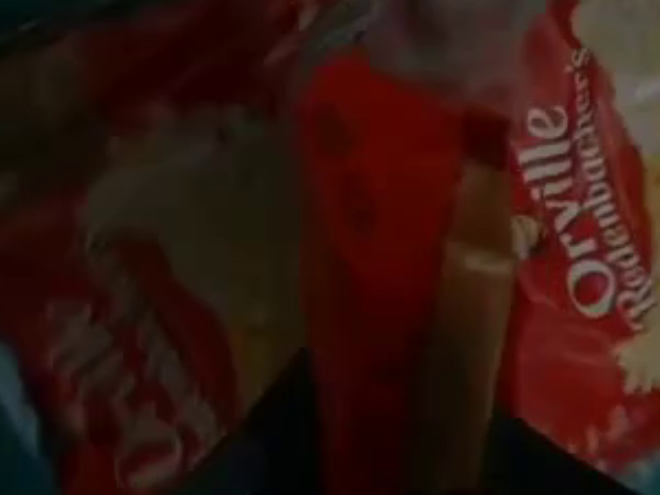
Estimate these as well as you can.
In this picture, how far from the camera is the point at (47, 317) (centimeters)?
13.9 centimeters
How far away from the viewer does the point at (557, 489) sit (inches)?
2.5 inches
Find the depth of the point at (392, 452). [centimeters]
8.7 centimeters
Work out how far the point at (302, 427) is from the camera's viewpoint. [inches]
3.0 inches
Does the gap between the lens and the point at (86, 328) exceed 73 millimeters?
Yep
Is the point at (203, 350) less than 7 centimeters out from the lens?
Nope
